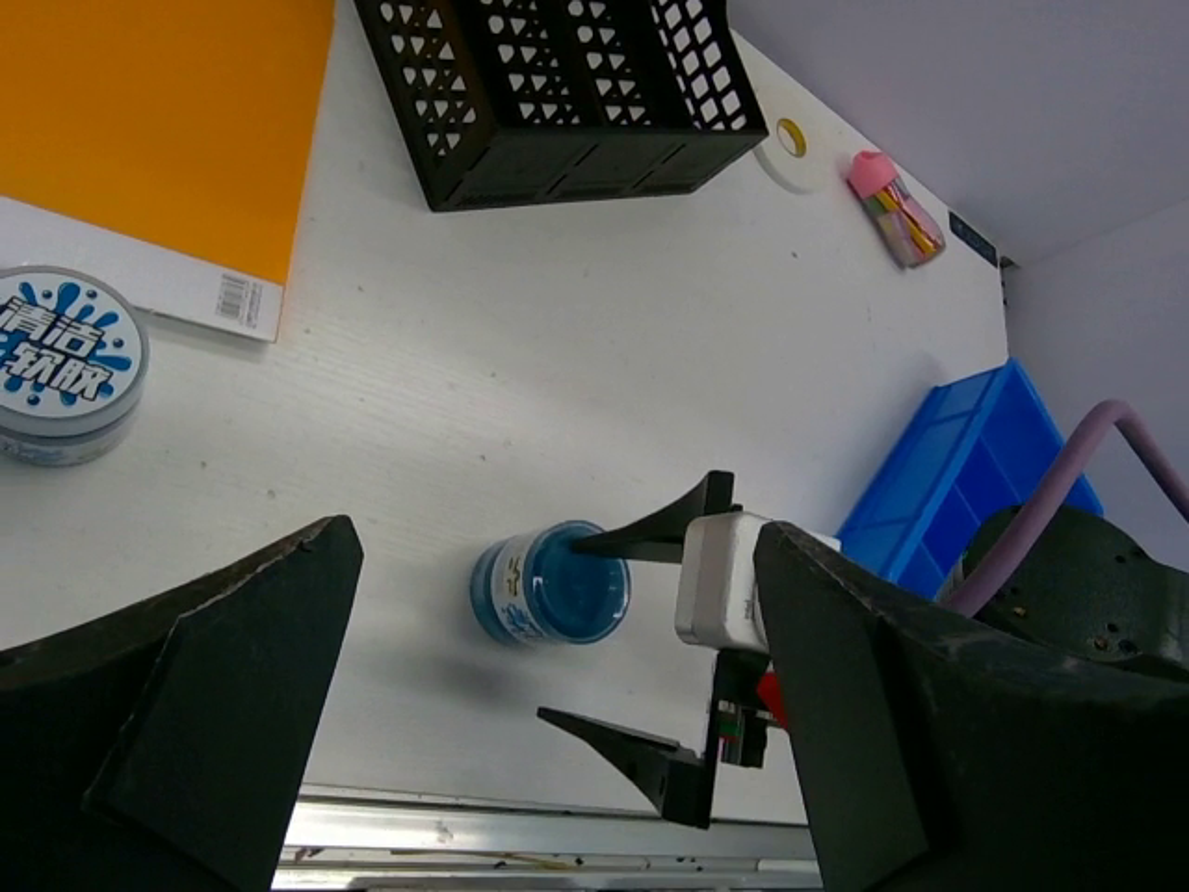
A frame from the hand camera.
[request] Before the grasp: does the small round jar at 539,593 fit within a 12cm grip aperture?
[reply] Yep
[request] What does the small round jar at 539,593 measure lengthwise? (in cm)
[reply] 9.1cm
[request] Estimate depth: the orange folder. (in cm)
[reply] 37.7cm
